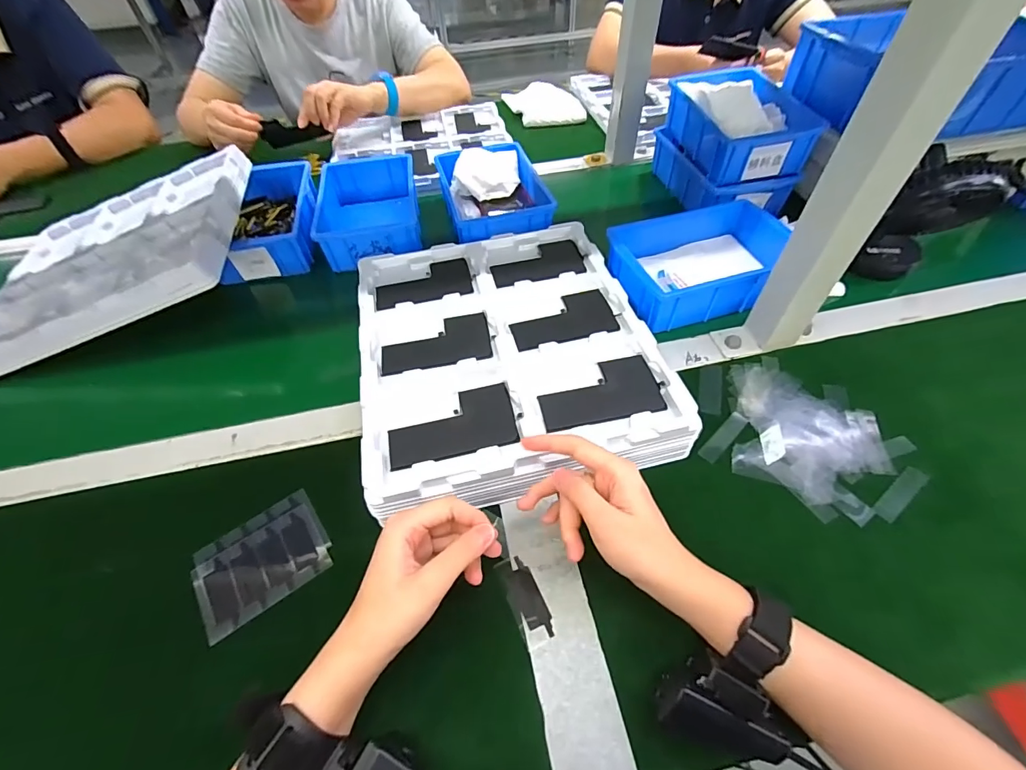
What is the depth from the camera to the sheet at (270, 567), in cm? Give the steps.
Edge pixels: (197, 603), (324, 527)
Physical size parallel to the image plane ~ 11.9 cm
Size in pixels = sqrt((324 - 197)**2 + (603 - 527)**2) = 148 px
Focal length ~ 440 px
Distance = focal length * physical size / size in pixels = 440 * 11.9 / 148 = 35.4 cm
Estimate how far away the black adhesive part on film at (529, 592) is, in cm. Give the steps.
Edge pixels: (513, 557), (551, 637)
Physical size parallel to the image plane ~ 6.6 cm
Size in pixels = sqrt((551 - 513)**2 + (637 - 557)**2) = 89 px
Distance = focal length * physical size / size in pixels = 440 * 6.6 / 89 = 32.6 cm
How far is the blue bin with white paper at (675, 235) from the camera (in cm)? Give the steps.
Edge pixels: (608, 269), (790, 230)
Physical size parallel to the image plane ~ 21.6 cm
Size in pixels = sqrt((790 - 608)**2 + (269 - 230)**2) = 186 px
Distance = focal length * physical size / size in pixels = 440 * 21.6 / 186 = 51.1 cm
